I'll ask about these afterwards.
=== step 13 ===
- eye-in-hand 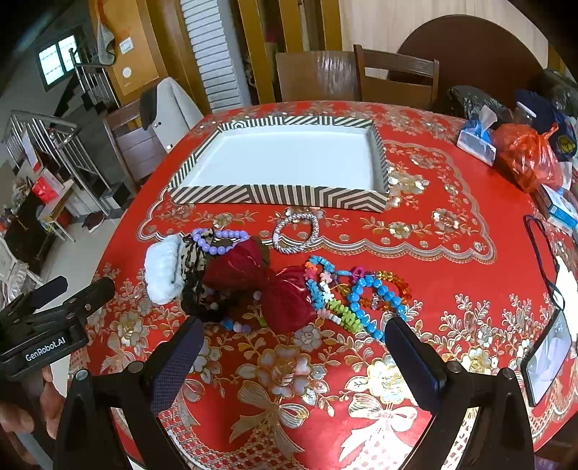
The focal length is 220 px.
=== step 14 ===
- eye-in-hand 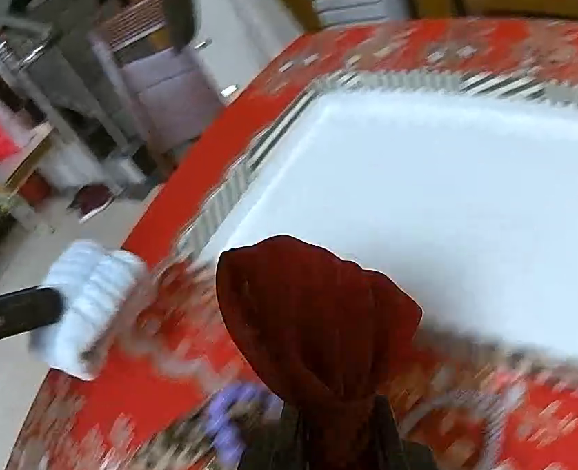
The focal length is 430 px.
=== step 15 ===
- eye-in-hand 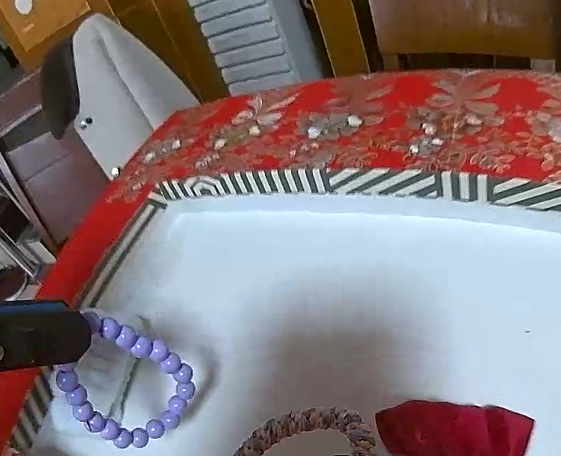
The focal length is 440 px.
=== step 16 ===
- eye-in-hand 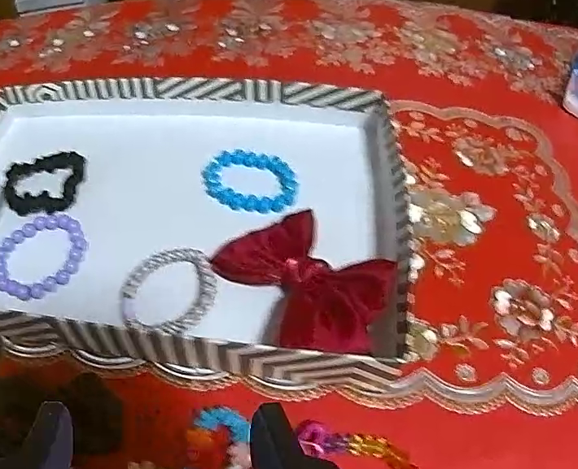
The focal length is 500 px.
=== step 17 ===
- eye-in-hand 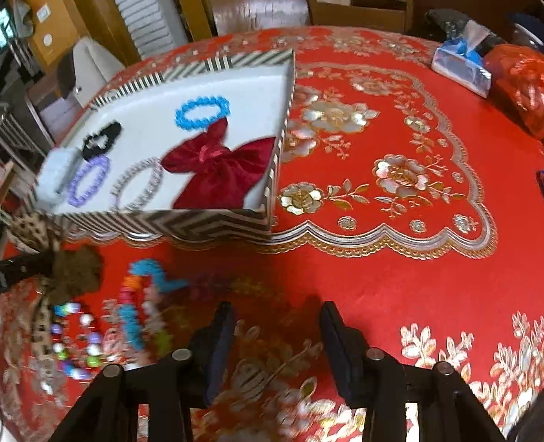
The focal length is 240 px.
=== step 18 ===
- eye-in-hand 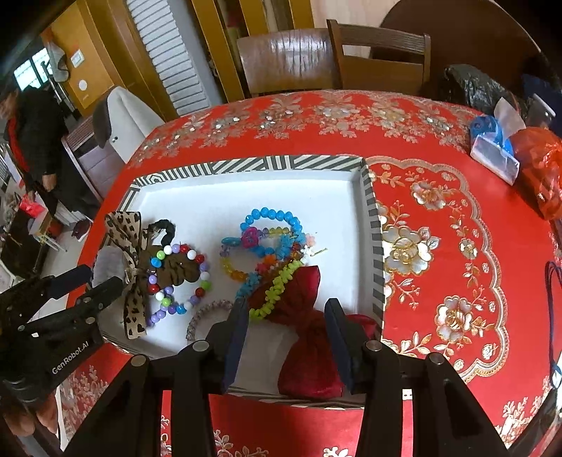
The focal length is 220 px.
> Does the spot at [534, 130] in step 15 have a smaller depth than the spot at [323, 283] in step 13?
No
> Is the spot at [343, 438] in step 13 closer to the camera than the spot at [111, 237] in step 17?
Yes
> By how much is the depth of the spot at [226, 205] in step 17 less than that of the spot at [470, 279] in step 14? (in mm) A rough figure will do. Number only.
97
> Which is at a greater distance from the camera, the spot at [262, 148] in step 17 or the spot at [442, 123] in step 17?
spot at [442, 123] in step 17
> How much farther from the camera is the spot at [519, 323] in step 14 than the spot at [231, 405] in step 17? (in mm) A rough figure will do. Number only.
95
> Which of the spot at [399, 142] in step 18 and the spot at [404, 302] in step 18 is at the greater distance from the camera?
spot at [399, 142] in step 18
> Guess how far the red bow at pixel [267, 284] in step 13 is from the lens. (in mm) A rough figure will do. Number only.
208
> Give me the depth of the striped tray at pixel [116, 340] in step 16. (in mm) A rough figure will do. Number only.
236
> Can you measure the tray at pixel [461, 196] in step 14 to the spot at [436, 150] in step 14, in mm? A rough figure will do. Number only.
54
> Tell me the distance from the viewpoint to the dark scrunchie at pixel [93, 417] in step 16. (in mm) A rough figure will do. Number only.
221
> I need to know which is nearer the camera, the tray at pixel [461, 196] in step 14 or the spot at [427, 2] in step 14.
tray at pixel [461, 196] in step 14
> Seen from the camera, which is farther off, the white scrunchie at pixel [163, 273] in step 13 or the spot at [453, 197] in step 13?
spot at [453, 197] in step 13
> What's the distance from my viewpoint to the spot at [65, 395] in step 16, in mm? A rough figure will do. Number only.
228
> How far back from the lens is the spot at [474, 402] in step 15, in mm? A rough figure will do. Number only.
171
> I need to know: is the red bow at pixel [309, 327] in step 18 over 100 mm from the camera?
Yes
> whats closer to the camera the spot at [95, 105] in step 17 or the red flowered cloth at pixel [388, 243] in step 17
red flowered cloth at pixel [388, 243] in step 17
